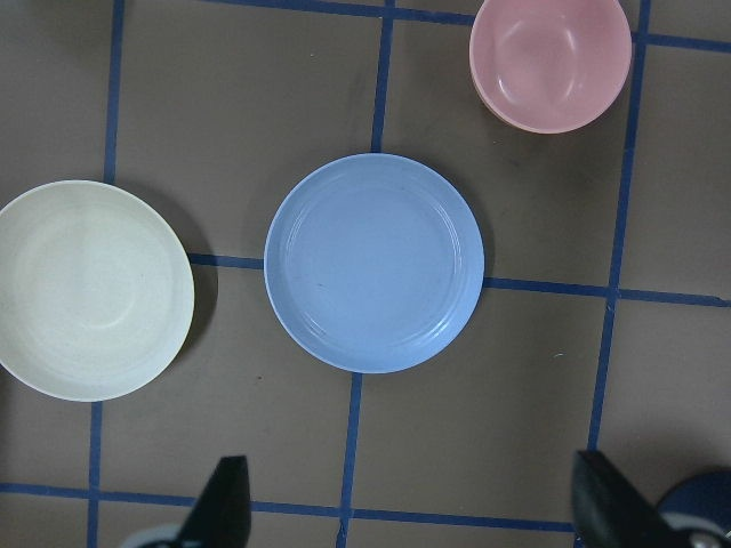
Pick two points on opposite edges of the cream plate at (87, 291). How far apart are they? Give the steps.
Physical size ≈ 20.0 cm
Edge pixels: (97, 182), (97, 401)
Size in the image = 401 − 182 = 219 px
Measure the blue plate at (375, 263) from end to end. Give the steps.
Physical size ≈ 20.3 cm
Edge pixels: (324, 362), (423, 165)
Size in the image = √((423 − 324)² + (362 − 165)²) = 220 px
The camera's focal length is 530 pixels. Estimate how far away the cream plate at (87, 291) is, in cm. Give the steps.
Distance = focal length × physical size ÷ size in the image = 530 × 20.0 ÷ 219 = 48.4 cm
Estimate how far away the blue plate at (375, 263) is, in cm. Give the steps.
Distance = focal length × physical size ÷ size in the image = 530 × 20.3 ÷ 220 = 48.9 cm
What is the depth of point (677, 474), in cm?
53.4
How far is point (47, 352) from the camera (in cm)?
49.8
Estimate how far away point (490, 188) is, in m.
0.505
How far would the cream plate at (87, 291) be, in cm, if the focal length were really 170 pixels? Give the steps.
Distance = focal length × physical size ÷ size in the image = 170 × 20.0 ÷ 219 = 15.5 cm
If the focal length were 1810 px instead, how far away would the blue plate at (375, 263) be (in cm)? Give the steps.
Distance = focal length × physical size ÷ size in the image = 1810 × 20.3 ÷ 220 = 167.0 cm
